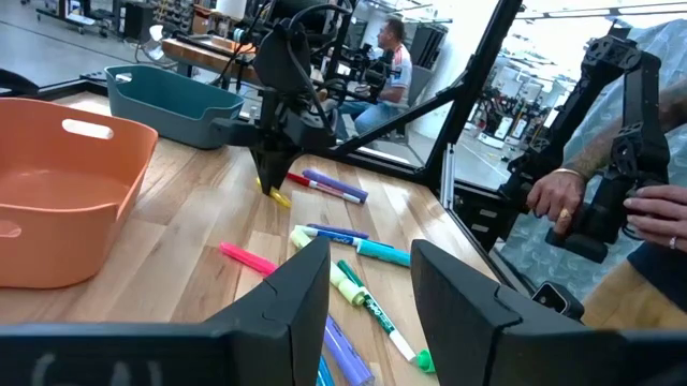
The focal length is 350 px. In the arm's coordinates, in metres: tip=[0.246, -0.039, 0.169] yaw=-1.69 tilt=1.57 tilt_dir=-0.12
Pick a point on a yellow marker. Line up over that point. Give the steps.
Yellow marker: at (275, 193)
Where the gripper would land: below the picture
Error right in the picture ≈ -0.076 m
Error up in the picture ≈ 0.391 m
Picture right, in the arm's axes = (cos(yaw), sin(yaw)) = (cos(-1.69), sin(-1.69)) = (-0.119, -0.993)
Picture up, in the arm's axes = (-sin(yaw), cos(yaw)) = (0.993, -0.119)
Move = error right × picture right + error up × picture up = -0.076 × (-0.119, -0.993) + 0.391 × (0.993, -0.119) = (0.397, 0.029) m
Goal = tip + move = (0.246, -0.039) + (0.397, 0.029) = (0.643, -0.010) m
Distance to move = √(0.397² + 0.029²) = 0.398 m
Lined up already (within 0.02 m)? 0.398 ≥ 0.02, so no
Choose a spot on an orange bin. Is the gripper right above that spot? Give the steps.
Orange bin: at (75, 153)
Where the gripper would land: below the picture
Error right in the picture ≈ -0.293 m
Error up in the picture ≈ 0.284 m
Picture right, in the arm's axes = (cos(yaw), sin(yaw)) = (cos(-1.69), sin(-1.69)) = (-0.119, -0.993)
Picture up, in the arm's axes = (-sin(yaw), cos(yaw)) = (0.993, -0.119)
Move = error right × picture right + error up × picture up = -0.293 × (-0.119, -0.993) + 0.284 × (0.993, -0.119) = (0.317, 0.257) m
Goal = tip + move = (0.246, -0.039) + (0.317, 0.257) = (0.563, 0.218) m
Distance to move = √(0.317² + 0.257²) = 0.408 m
Lined up (within 0.02 m)? 0.408 ≥ 0.02, so no
